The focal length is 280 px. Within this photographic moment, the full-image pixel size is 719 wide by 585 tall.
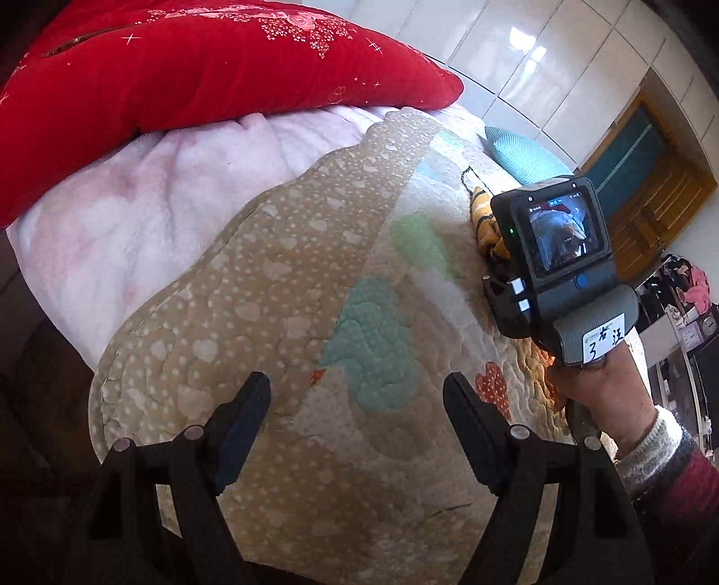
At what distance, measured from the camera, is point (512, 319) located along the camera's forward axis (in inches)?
6.96

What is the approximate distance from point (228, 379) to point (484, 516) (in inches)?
6.85

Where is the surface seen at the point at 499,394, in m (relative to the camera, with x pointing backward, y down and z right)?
(-0.180, 0.070, 0.107)

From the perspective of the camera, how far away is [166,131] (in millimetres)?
203

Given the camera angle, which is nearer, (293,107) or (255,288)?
(255,288)

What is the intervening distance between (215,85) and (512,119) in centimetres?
213.3

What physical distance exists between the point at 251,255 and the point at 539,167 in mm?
697

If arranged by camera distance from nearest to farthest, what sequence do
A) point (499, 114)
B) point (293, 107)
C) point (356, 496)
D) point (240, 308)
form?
point (356, 496)
point (240, 308)
point (293, 107)
point (499, 114)

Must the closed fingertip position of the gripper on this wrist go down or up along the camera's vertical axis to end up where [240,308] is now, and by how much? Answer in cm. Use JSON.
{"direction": "up", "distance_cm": 3.1}

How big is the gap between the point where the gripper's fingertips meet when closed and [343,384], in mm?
11

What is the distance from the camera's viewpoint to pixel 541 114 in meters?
1.34

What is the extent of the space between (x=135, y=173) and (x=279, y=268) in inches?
6.46

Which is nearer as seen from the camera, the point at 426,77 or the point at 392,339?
the point at 392,339

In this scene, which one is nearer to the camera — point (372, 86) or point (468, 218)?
point (468, 218)

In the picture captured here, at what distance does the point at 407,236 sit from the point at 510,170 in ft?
1.73

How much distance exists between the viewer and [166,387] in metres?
0.10

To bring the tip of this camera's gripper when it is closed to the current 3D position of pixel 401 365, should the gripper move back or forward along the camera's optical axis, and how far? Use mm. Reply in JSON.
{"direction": "forward", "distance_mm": 27}

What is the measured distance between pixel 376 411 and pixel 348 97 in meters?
0.45

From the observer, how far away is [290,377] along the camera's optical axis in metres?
0.13

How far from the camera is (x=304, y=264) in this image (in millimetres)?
174

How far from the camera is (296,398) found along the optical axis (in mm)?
123

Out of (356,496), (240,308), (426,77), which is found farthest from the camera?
(426,77)

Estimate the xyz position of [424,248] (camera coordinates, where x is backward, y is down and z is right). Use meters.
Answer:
(-0.245, -0.048, 0.062)

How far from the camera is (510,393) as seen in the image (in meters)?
0.19

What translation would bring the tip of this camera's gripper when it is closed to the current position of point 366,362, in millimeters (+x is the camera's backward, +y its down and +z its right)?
(-17, -1, 5)

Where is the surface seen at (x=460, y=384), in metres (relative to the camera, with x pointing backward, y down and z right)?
(-0.103, 0.034, 0.042)

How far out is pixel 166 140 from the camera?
0.20 meters
